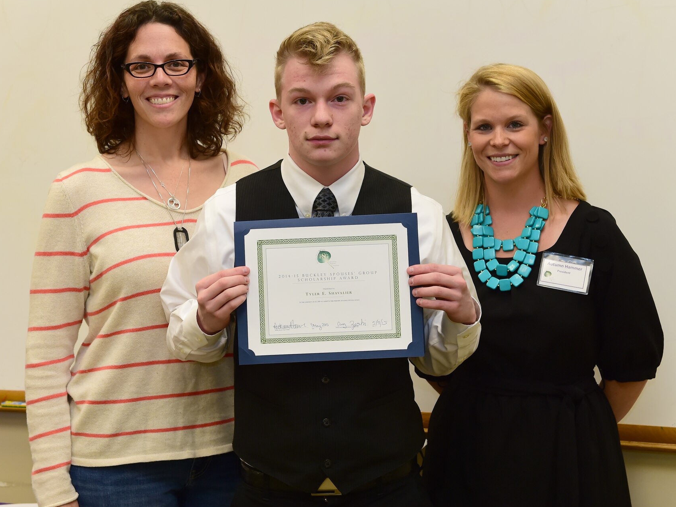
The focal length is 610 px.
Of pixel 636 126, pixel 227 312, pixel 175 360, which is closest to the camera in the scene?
pixel 227 312

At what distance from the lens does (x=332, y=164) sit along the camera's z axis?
1.36 meters

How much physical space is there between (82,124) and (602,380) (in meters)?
2.15

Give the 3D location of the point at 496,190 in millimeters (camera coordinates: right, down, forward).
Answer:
(482, -192, 1869)

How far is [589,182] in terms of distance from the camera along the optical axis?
6.89ft

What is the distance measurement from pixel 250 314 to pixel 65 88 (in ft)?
5.59

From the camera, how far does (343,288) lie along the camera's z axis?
1.29 m

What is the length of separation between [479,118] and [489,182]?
0.21 meters

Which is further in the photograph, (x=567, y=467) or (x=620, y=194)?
(x=620, y=194)

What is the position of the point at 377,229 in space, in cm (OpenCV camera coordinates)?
(8, -5, 128)

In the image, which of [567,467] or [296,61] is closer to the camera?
[296,61]

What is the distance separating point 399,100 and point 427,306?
45.4 inches

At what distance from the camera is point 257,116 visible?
235 cm

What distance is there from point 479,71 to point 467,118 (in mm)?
139

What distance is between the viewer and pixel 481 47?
6.97 feet

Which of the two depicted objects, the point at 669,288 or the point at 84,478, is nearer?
the point at 84,478

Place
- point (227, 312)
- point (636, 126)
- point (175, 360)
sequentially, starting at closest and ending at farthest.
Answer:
point (227, 312) < point (175, 360) < point (636, 126)

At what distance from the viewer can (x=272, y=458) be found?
1.30 meters

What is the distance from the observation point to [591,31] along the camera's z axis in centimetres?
205

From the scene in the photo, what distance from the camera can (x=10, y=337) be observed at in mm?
2552

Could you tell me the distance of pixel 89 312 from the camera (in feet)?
5.08

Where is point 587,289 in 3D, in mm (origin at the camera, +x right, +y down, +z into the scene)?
(688, 100, 1708)

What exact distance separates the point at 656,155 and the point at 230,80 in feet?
4.59
